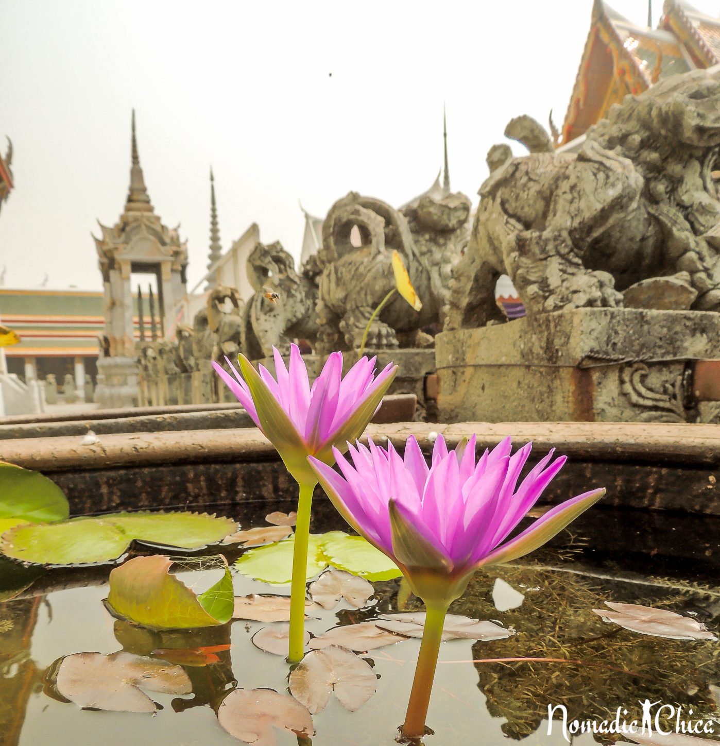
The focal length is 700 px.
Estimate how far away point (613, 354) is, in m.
1.730
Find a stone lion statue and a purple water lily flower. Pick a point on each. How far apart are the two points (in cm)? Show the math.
Stone lion statue: at (374, 274), depth ≈ 311.3 cm
Purple water lily flower: at (307, 434), depth ≈ 40.5 cm
Gap across the image ≈ 48.6 cm
Depth gap = 311.3 - 40.5 = 270.8 cm
Total distance = √(gap across the image² + depth gap²) = √(48.6² + 270.8²) = 275.1 cm
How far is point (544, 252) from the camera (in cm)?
197.8
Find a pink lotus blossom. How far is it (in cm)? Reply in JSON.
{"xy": [445, 506], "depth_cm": 33.3}
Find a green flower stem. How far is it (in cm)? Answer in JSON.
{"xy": [300, 573], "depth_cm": 42.4}
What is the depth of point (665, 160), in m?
2.107
